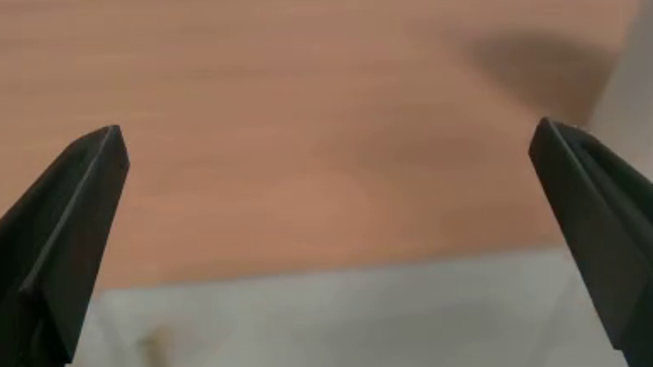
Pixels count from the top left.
From where this photo was taken, how far away is the cabinet fronts at 310,345, in inches?
18.9
Would the spot at 364,274 be more than 10 in from the camera in this shot?
Yes.
how far away is the spot at 357,252 from the camera in this shot
Report lengths in inches.
16.0
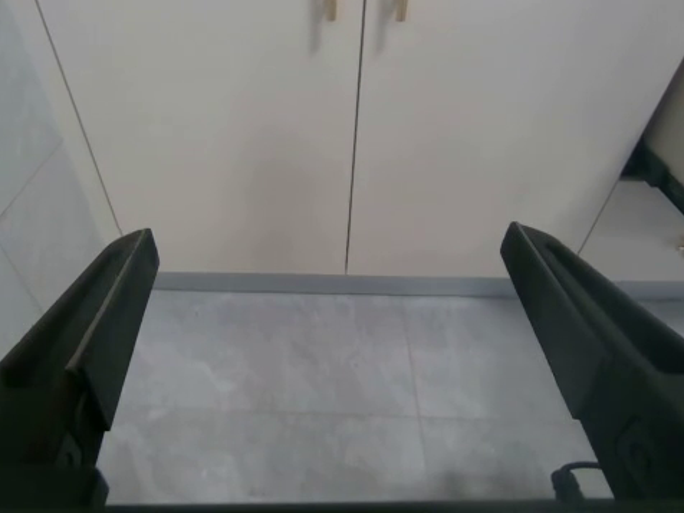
From where this photo was taken, how far away is the spot at 178,403, in inches?
32.5
Would the spot at 546,151 be more than 10 in from the camera in this shot?
Yes.
how far away is the spot at 141,191 from the camera in this shot
Report lengths in inches.
29.8
